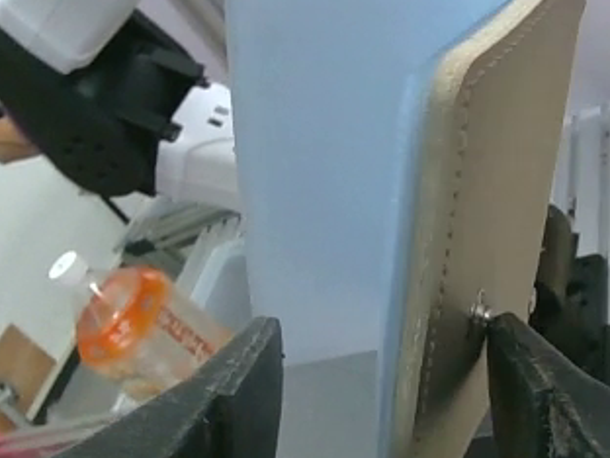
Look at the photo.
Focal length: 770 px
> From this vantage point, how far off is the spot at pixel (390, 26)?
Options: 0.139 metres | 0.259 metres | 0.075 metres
0.139 metres
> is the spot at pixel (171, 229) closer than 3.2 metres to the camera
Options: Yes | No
Yes
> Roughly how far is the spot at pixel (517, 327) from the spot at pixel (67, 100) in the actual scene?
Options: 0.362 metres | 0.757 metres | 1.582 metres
0.362 metres
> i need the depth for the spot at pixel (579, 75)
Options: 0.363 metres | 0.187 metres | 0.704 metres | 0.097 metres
0.704 metres
